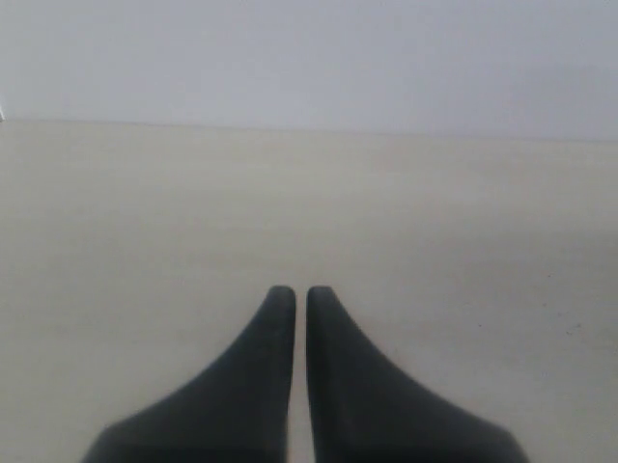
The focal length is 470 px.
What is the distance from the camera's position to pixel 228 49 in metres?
0.63

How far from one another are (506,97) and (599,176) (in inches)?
6.06

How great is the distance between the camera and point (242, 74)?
644mm

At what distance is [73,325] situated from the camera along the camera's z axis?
1.198 feet

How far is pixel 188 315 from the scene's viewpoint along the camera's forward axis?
37.5 cm

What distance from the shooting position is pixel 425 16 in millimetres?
592

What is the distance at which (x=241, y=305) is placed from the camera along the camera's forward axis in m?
0.39

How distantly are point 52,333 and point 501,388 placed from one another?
1.064 ft

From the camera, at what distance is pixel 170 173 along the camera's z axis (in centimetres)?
57.3

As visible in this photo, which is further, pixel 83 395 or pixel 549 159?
pixel 549 159

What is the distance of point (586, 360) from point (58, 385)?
36.7 cm

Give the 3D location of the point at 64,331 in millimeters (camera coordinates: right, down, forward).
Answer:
(-182, 91, 360)

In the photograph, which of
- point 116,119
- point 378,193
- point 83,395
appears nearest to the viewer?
point 83,395

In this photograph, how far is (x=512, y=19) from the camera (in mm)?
589

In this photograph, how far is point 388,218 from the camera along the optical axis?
0.50m

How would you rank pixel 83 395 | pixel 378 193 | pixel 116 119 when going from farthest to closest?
pixel 116 119 > pixel 378 193 > pixel 83 395

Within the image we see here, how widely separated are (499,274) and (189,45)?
46.8 cm

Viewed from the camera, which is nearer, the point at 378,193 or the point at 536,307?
the point at 536,307

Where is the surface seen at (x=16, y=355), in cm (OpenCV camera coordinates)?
(-20.6, 10.3, 34.1)

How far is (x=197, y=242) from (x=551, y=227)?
35.5cm

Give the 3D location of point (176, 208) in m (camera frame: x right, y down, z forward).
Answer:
(-0.139, -0.001, 0.507)

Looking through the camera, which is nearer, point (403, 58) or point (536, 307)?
point (536, 307)

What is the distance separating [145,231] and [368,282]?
8.84 inches
